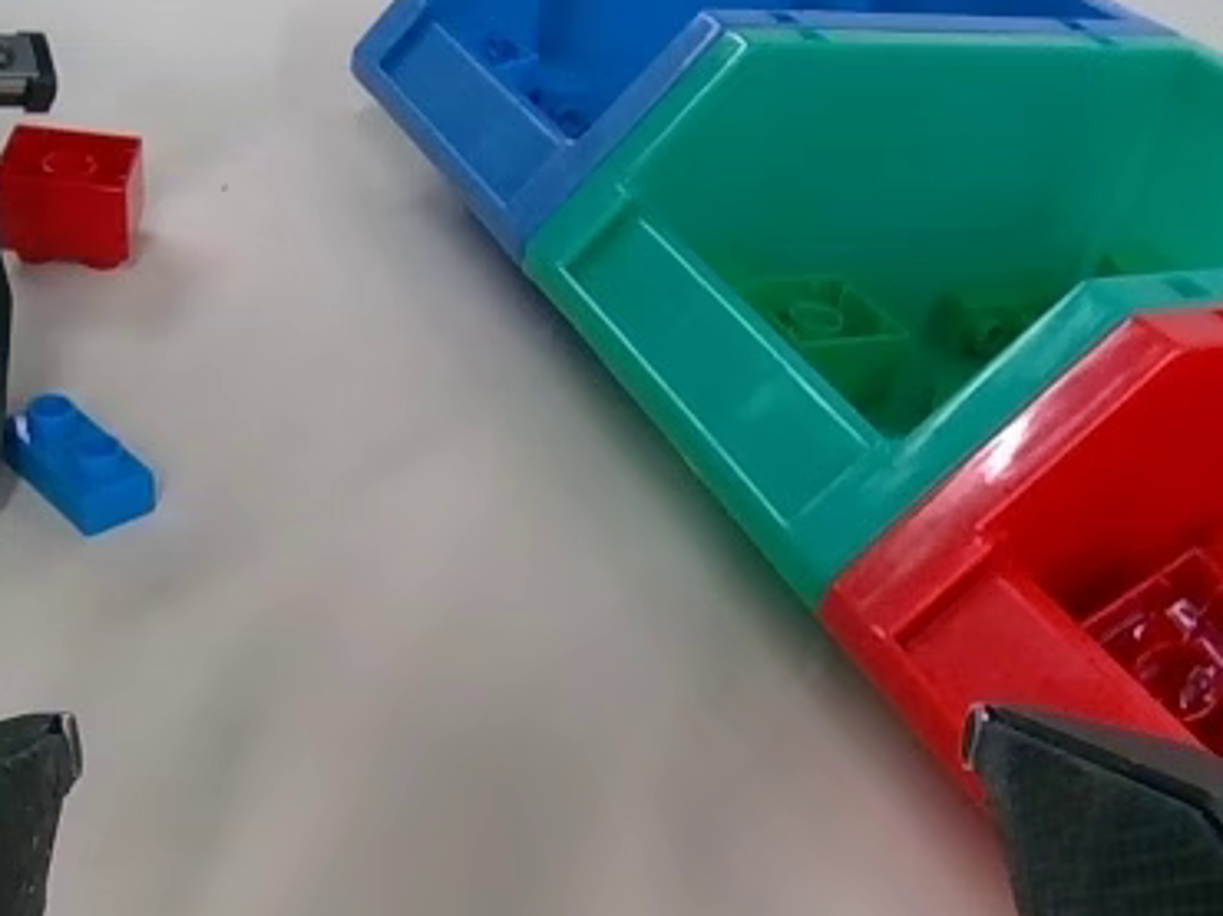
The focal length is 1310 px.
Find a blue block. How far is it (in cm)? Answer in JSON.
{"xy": [84, 471], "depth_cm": 24.4}
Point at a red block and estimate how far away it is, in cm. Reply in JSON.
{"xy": [71, 190], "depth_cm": 30.1}
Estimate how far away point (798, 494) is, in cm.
22.8
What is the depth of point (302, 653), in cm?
23.0
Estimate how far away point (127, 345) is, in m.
0.292
